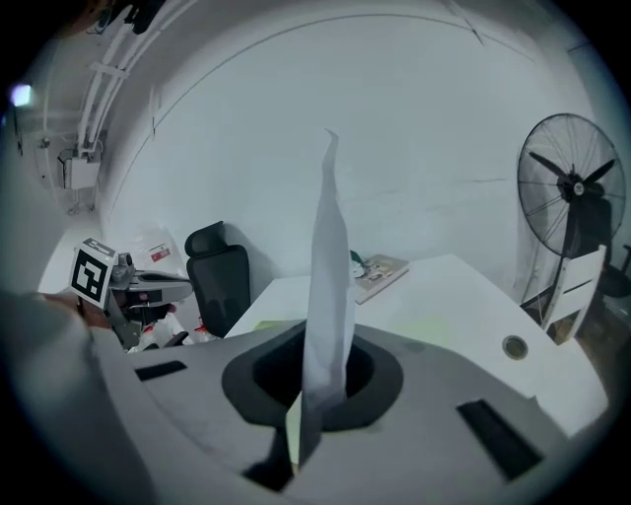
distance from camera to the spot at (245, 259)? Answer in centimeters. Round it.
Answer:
73 centimeters
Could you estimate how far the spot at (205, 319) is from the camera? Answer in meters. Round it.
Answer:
0.82 meters
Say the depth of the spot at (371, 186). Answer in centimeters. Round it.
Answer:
60 centimeters
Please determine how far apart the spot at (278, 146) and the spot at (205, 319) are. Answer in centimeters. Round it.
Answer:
114 centimeters
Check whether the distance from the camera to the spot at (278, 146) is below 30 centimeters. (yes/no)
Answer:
no
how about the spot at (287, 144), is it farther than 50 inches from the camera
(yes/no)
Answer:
no
